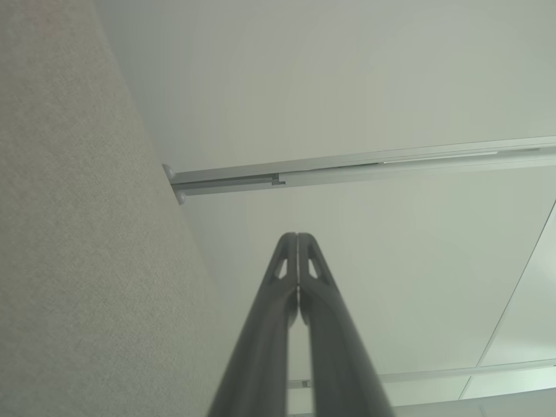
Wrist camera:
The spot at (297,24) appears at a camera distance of 477 millimetres.
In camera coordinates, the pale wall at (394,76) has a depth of 498 millimetres.
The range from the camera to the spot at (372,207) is 651 millimetres.
